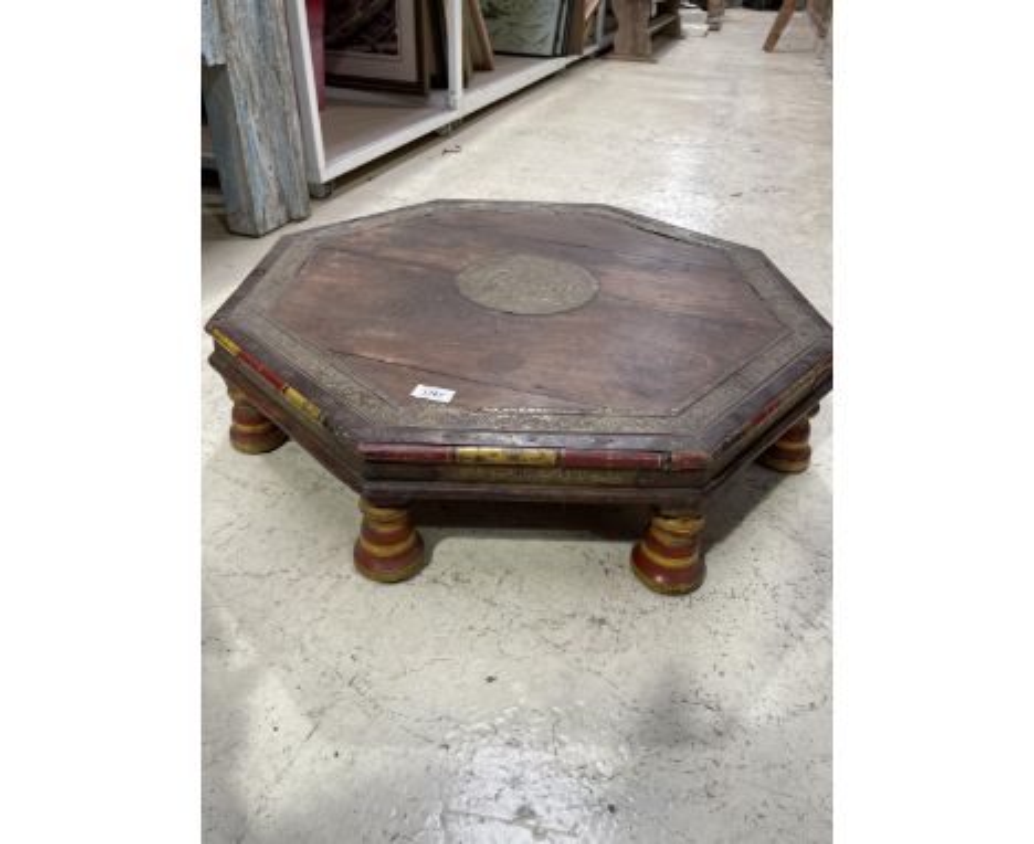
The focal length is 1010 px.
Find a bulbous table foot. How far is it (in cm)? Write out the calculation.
Pixel: (387, 544)
Edge pixels: (365, 500), (401, 579)
Size in the image = √((401 - 365)² + (579 - 500)²) = 87 px
Actual size ≈ 10.0 cm
Depth = focal length · actual size / size in the image = 1010 · 10.0 / 87 = 116.1 cm
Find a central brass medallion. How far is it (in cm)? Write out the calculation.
Pixel: (526, 283)
Edge pixels: (456, 281), (597, 288)
Size in the image = √((597 - 456)² + (288 - 281)²) = 141 px
Actual size ≈ 18.6 cm
Depth = focal length · actual size / size in the image = 1010 · 18.6 / 141 = 133.2 cm
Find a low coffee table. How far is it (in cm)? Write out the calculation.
Pixel: (522, 365)
Edge pixels: (217, 347), (827, 383)
Size in the image = √((827 - 217)² + (383 - 347)²) = 611 px
Actual size ≈ 71.5 cm
Depth = focal length · actual size / size in the image = 1010 · 71.5 / 611 = 118.2 cm
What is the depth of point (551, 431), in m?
1.059
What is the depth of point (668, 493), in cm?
107.5
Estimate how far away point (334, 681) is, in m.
1.077
